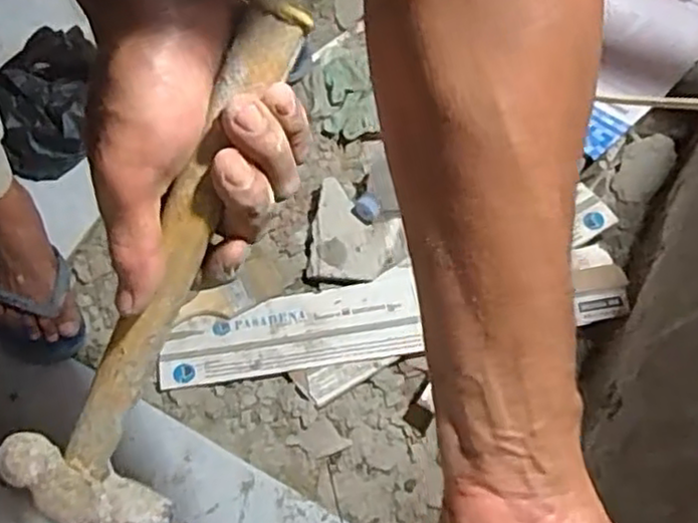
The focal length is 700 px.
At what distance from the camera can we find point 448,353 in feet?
1.012

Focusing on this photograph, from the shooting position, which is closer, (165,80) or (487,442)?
(165,80)

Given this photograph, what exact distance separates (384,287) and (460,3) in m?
0.707

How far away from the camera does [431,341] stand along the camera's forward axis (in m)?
0.319

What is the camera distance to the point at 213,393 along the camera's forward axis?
91.2cm

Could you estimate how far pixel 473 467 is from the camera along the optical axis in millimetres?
315

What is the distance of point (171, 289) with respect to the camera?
313 mm

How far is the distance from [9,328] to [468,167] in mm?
801

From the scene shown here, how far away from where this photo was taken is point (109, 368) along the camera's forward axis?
32.5 centimetres

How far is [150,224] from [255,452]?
25.74 inches

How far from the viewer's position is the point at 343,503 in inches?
34.28

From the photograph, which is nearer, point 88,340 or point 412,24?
point 412,24

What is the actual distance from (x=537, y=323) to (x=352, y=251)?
2.196ft

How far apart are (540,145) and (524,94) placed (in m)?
0.020

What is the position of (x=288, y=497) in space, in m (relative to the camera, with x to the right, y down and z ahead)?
(-0.076, 0.294, 0.871)

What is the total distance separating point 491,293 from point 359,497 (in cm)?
65.2

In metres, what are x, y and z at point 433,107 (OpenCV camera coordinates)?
(0.032, -0.059, 0.273)

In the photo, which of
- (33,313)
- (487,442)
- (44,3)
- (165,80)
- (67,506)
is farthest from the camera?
(44,3)

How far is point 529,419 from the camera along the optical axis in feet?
1.002

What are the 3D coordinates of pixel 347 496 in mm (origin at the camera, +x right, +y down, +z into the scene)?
(-3, 291, 874)

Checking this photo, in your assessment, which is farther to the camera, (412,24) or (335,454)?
(335,454)

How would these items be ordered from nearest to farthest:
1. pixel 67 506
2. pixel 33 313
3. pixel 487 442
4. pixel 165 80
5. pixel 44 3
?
pixel 165 80 → pixel 487 442 → pixel 67 506 → pixel 33 313 → pixel 44 3

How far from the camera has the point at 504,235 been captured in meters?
0.280
